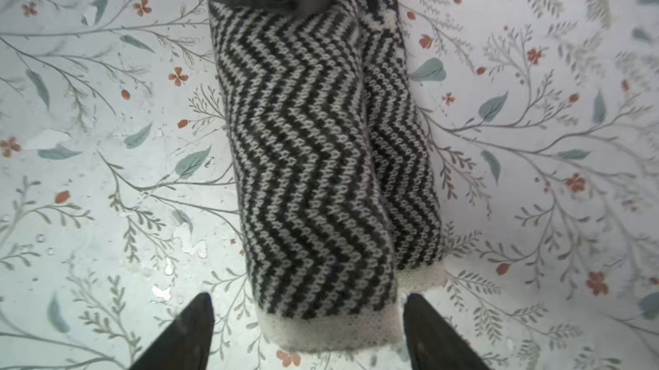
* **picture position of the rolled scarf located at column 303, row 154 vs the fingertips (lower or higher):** Higher.
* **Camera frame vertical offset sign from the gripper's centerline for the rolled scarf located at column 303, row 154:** Up.
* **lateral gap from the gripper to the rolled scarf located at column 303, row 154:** Left: 0.4 cm.
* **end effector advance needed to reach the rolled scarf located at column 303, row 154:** 5.8 cm.
